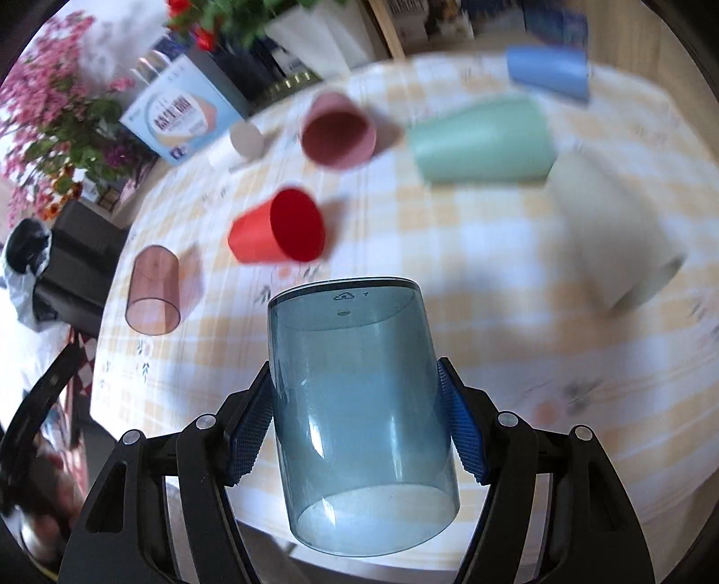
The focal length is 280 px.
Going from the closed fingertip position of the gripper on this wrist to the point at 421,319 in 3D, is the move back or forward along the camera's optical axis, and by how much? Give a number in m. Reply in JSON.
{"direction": "back", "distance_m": 0.031}

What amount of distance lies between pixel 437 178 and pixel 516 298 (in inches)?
4.20

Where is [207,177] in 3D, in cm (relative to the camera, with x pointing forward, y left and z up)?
(39.2, 25.0, 20.5)

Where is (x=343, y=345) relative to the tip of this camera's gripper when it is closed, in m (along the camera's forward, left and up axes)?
(-0.046, 0.004, 0.022)

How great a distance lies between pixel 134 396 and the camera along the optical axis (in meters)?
0.279

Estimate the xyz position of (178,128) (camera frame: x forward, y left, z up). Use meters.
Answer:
(0.473, 0.423, 0.408)

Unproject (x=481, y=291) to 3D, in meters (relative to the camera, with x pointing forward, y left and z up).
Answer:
(0.174, -0.085, 0.005)

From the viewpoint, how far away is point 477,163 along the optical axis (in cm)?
16.9

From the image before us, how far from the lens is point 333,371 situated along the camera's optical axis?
8.1 centimetres

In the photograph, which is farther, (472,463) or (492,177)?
(492,177)

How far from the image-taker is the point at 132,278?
10.01 inches

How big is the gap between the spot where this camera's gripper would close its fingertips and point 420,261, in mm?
105

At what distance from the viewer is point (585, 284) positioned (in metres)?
0.144

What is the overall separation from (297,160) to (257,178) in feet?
0.200

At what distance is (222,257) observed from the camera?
0.944 ft

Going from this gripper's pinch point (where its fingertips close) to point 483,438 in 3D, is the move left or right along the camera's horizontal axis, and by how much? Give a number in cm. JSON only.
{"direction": "right", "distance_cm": 3.6}

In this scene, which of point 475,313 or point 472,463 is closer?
point 472,463

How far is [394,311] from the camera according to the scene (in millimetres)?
91

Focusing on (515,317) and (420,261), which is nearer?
(515,317)

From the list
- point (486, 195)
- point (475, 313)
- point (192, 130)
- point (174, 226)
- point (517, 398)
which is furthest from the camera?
point (192, 130)

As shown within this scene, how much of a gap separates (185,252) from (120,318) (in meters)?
0.217

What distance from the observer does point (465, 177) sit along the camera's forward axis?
0.611ft

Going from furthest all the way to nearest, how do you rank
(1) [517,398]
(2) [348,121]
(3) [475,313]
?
1. (2) [348,121]
2. (3) [475,313]
3. (1) [517,398]

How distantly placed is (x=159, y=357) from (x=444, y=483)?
34.0 cm

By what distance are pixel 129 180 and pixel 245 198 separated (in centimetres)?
97.5

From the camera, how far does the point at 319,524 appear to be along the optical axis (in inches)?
2.61

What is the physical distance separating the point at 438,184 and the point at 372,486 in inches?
8.75
